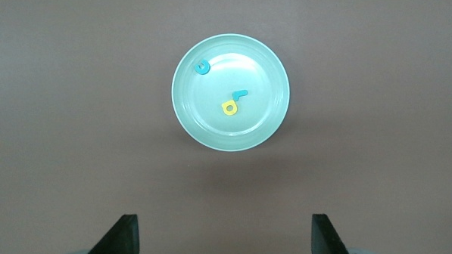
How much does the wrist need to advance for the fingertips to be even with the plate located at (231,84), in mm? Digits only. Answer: 353
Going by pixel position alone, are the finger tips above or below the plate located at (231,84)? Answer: Below.
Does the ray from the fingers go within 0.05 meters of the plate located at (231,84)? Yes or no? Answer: No.
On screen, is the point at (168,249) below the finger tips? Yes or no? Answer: Yes.
